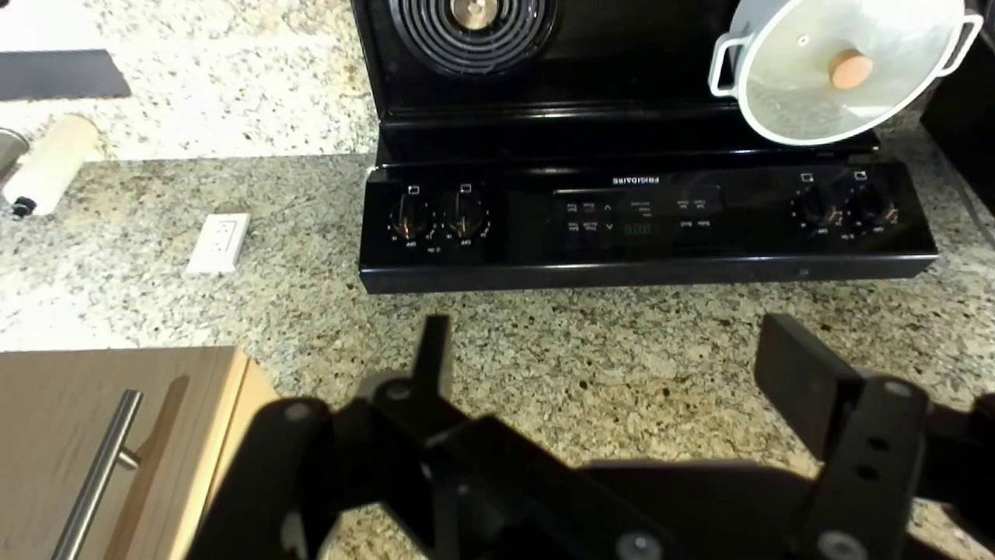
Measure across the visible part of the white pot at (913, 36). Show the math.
True size: about 32.2 cm
Opposite edges: (710, 72), (951, 72)
Size in pixels = 951 - 710 = 241 px
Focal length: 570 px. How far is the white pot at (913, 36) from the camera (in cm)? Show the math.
Distance from the camera = focal length * true size / size in pixels = 570 * 32.2 / 241 = 76.2 cm
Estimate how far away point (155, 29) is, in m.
0.84
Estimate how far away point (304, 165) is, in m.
1.00
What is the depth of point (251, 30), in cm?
84.4
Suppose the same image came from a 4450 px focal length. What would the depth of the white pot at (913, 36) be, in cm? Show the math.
Distance from the camera = focal length * true size / size in pixels = 4450 * 32.2 / 241 = 594.6 cm
